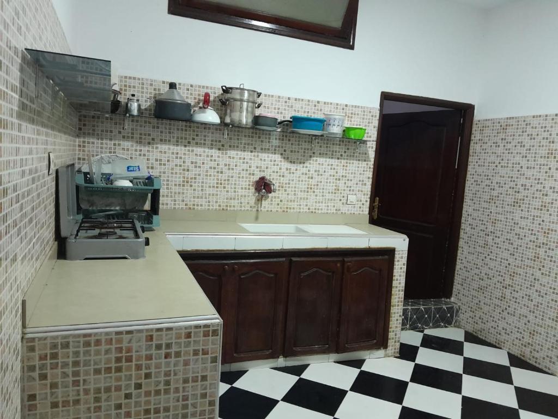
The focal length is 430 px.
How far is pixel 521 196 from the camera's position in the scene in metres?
3.32

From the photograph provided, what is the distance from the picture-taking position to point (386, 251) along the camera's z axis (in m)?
3.07

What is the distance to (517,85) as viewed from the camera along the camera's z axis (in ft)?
11.2

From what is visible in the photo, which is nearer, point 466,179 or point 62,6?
point 62,6

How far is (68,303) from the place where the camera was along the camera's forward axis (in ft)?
4.05

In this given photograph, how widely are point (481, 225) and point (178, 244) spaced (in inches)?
101

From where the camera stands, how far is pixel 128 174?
7.95ft

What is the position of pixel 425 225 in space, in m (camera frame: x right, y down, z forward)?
(1.34, 0.15, 3.95)

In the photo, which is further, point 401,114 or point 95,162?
point 401,114

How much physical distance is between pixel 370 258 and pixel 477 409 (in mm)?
1085

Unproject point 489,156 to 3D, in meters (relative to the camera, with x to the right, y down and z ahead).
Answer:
(1.76, -0.45, 3.62)

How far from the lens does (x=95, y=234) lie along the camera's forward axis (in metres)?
1.85

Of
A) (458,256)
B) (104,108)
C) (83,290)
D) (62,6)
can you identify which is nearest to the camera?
(83,290)

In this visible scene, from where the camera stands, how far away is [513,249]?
3.37 meters

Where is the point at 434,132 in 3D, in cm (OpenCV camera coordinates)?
(140, -70, 390)

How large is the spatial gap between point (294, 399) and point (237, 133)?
71.0 inches

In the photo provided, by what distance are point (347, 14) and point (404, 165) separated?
147 cm

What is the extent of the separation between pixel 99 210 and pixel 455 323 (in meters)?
3.10

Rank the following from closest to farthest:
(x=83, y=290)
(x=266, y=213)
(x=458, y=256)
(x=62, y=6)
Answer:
(x=83, y=290) < (x=62, y=6) < (x=266, y=213) < (x=458, y=256)

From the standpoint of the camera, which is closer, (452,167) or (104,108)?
(104,108)

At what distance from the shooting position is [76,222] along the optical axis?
2100mm

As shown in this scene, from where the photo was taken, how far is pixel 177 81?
2.96m

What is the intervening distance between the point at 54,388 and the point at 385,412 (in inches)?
74.9
